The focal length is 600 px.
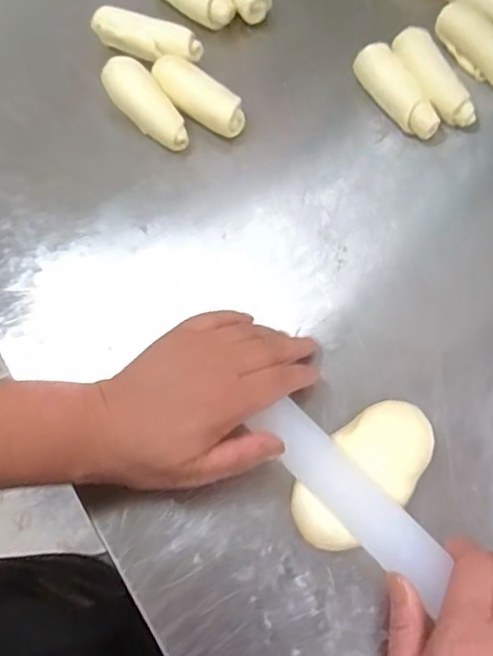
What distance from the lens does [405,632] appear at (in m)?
0.32

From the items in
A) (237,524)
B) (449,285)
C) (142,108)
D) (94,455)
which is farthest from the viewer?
(142,108)

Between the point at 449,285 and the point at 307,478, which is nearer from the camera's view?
the point at 307,478

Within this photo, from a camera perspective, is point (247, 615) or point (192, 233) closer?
point (247, 615)

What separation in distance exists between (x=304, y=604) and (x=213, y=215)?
0.928 ft

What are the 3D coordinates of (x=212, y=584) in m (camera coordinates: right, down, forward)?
(-0.019, 0.154, 0.381)

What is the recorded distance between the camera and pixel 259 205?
0.48 meters

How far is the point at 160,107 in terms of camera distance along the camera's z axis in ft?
1.61

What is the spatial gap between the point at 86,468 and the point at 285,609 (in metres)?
0.14

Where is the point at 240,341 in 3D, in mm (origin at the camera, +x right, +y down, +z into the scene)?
(-3, 8, 381)

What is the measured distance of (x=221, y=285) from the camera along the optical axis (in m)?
0.45

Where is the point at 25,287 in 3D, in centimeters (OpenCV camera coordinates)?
(-16.4, -3.2, 47.0)

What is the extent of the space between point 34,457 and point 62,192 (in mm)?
246

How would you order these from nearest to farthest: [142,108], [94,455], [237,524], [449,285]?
[94,455] → [237,524] → [449,285] → [142,108]

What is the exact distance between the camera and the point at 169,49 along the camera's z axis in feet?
1.68

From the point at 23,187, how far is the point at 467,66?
397mm

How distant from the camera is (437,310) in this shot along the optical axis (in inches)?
17.13

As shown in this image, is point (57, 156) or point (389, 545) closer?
point (389, 545)

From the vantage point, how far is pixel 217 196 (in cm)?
48.7

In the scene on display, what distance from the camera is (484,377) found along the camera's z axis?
0.42 m

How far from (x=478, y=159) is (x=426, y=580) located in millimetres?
326

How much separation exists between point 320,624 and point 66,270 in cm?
30.3

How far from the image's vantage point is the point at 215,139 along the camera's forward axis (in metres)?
0.51
